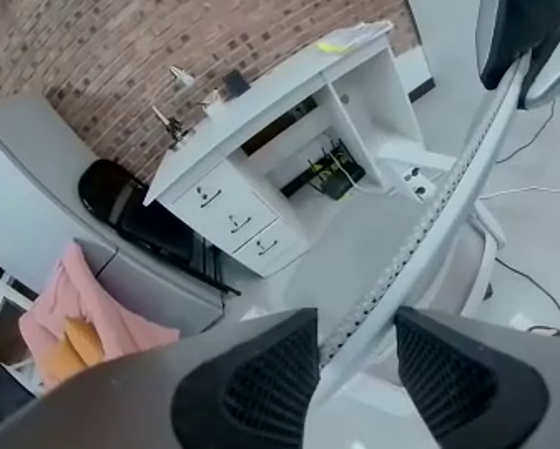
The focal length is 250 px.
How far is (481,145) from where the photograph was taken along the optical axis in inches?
4.02

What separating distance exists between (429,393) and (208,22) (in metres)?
1.565

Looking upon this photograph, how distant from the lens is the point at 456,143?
112.3cm

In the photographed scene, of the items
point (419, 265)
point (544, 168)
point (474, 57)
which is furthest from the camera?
point (474, 57)

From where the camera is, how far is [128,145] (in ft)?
4.567

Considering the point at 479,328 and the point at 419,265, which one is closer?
the point at 479,328

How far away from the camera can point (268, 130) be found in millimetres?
1451

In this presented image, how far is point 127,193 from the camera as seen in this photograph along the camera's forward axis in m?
1.286

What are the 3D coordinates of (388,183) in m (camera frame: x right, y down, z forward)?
(0.579, -0.213, 1.257)

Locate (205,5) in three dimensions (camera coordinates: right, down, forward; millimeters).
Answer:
(-464, -1087, 1036)

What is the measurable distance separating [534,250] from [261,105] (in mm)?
1194

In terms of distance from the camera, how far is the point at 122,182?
1301mm

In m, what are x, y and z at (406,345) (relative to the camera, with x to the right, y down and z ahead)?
(0.051, 0.055, 0.097)

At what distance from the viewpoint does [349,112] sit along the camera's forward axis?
1.412 meters

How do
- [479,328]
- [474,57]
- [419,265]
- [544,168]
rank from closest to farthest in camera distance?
[479,328], [419,265], [544,168], [474,57]

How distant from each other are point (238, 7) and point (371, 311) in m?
1.538

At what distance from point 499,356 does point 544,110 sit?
5.394 feet

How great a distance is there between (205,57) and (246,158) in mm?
604

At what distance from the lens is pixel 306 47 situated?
1222 millimetres

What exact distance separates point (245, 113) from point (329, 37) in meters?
0.690

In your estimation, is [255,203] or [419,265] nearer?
[419,265]

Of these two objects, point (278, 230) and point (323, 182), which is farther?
point (323, 182)

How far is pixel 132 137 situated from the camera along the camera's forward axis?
53.89 inches
